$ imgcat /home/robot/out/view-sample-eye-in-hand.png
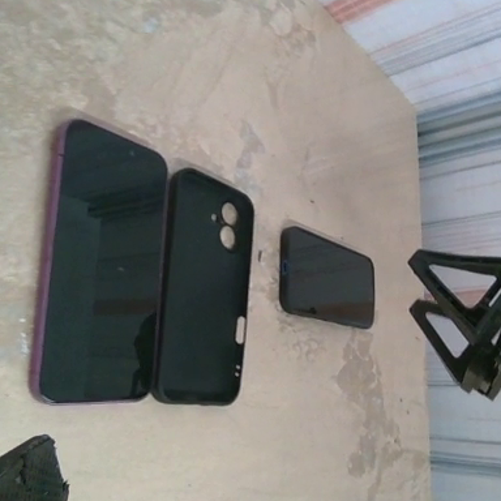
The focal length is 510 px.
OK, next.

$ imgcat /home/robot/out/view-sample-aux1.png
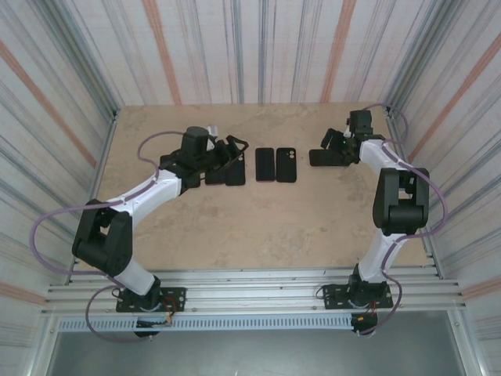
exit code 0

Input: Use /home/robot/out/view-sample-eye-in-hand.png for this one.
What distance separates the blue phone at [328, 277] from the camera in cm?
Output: It's about 46.1 cm away.
